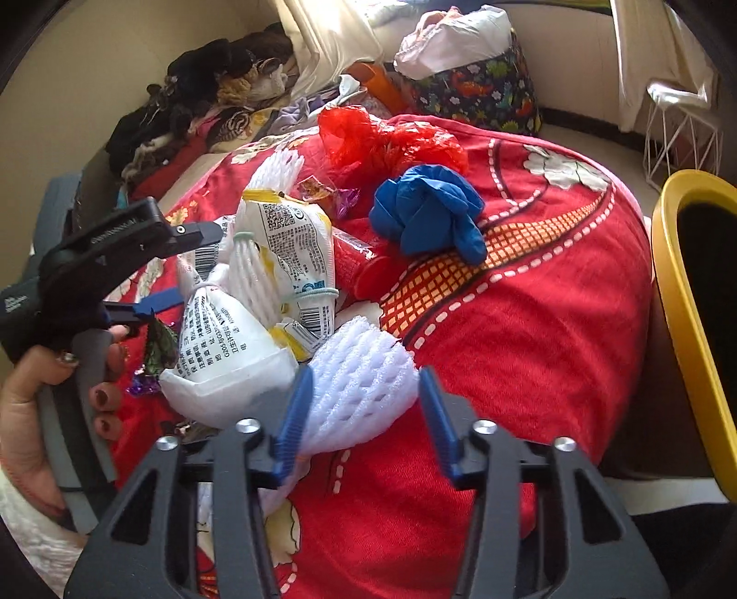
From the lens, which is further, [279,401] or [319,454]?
[319,454]

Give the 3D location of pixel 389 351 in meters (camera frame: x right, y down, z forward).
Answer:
(0.010, 0.021, 0.118)

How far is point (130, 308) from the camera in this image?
0.558 feet

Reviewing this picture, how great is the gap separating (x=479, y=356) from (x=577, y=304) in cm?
6.3

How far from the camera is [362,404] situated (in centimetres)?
10.8

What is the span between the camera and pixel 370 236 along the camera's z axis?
0.20 metres

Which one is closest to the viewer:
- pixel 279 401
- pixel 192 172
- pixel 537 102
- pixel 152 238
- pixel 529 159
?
pixel 279 401

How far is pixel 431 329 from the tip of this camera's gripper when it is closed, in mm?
41

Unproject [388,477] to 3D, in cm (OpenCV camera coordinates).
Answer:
(1.0, 7.7, 10.7)

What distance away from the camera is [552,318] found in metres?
0.12

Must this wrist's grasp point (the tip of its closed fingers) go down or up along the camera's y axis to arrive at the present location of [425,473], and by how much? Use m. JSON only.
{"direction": "down", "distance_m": 0.037}

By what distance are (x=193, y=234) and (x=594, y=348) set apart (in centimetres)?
24.3

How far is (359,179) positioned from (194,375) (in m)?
0.20

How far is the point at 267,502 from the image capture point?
0.10 m

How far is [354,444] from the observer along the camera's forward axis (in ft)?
0.37

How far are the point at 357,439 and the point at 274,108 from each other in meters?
1.67

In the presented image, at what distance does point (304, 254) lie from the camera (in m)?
0.15

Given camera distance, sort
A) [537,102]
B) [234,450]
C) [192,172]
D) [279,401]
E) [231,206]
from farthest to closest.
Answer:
[192,172]
[537,102]
[231,206]
[279,401]
[234,450]

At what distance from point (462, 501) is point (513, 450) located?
1.97 inches

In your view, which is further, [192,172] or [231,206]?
[192,172]

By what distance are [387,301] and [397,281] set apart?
1.5 centimetres

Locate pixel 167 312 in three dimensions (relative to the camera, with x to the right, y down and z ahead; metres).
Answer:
(-0.204, 0.011, 0.237)

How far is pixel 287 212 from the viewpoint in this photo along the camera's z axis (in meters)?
0.15

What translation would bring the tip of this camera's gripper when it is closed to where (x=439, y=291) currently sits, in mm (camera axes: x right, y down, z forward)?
(39, -42, 23)

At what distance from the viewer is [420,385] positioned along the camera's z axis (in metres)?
0.11

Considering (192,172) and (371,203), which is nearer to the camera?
(371,203)

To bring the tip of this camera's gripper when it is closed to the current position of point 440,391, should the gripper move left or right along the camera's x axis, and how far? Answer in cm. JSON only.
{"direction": "right", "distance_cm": 2.6}
